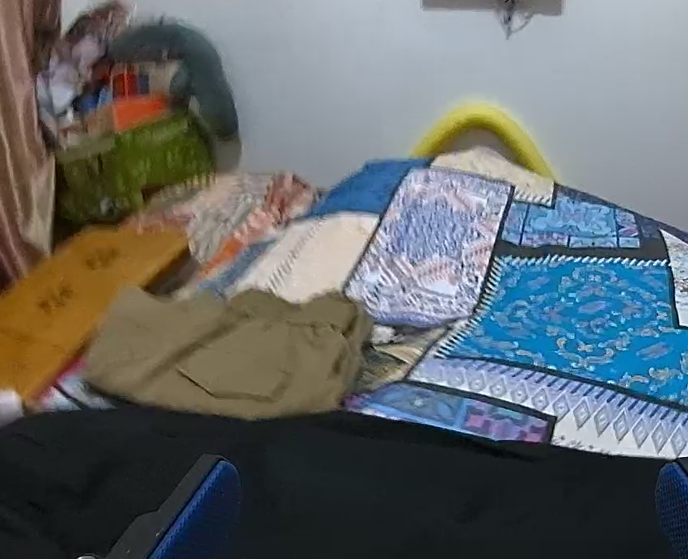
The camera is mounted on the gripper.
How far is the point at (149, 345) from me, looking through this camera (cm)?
52 centimetres
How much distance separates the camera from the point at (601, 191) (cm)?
141 centimetres
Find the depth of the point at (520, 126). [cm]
142 centimetres
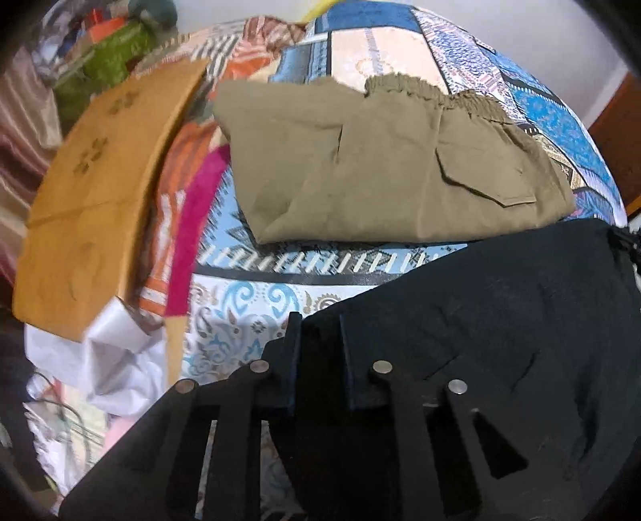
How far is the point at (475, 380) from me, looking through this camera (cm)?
6 centimetres
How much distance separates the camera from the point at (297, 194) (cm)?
14 centimetres
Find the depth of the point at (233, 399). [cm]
6 centimetres
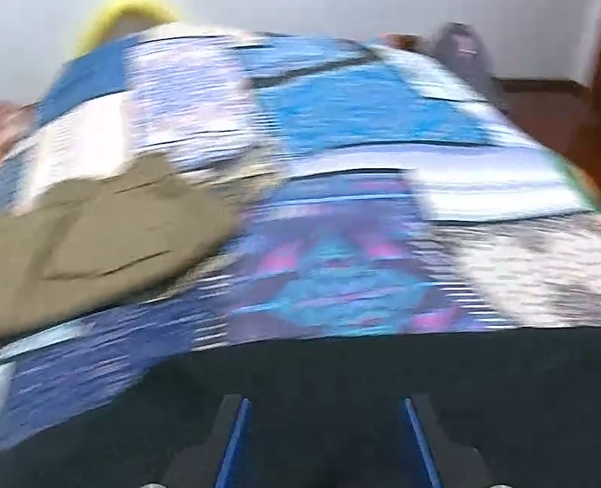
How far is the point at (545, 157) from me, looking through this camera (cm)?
54 centimetres
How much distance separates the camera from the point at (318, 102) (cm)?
63 centimetres
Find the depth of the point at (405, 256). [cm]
40 centimetres
